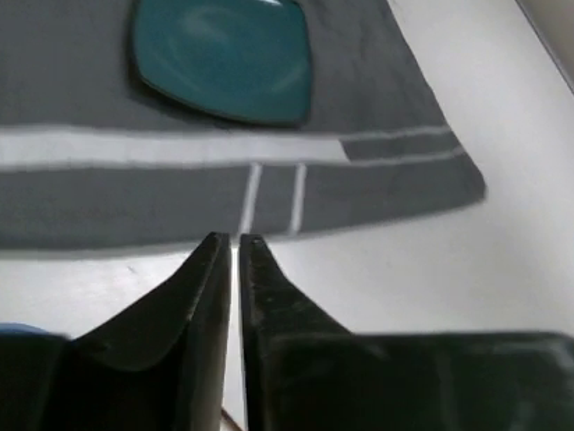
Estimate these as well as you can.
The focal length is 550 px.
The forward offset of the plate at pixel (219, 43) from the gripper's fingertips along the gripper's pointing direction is 36.4 centimeters.
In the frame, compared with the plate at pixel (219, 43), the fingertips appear lower.
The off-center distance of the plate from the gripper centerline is 2.6 centimeters left.
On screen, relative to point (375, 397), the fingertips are higher.
